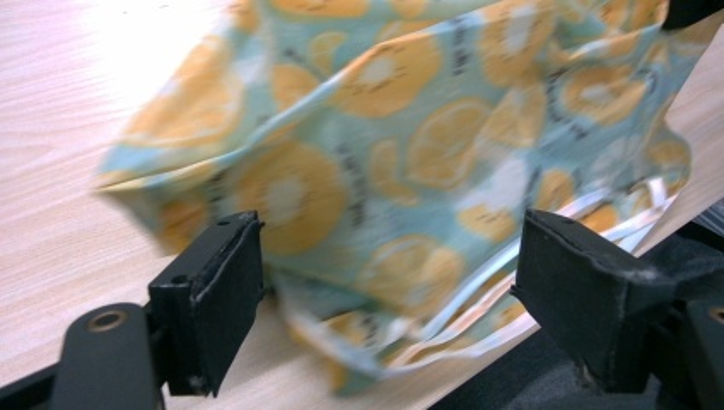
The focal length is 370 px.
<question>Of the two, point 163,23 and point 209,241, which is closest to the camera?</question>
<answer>Point 209,241, I think.</answer>
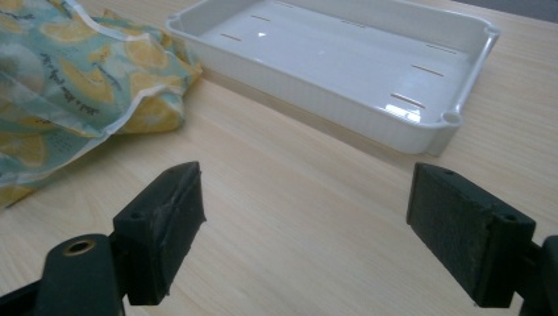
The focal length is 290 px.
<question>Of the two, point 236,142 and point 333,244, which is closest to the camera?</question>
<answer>Point 333,244, I think.</answer>
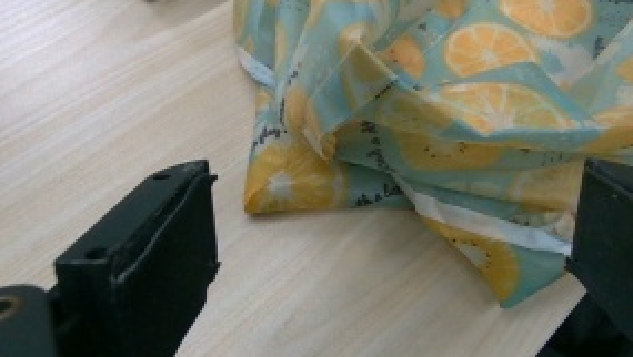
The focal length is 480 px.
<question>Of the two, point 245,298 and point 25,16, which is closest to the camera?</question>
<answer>Point 245,298, I think.</answer>
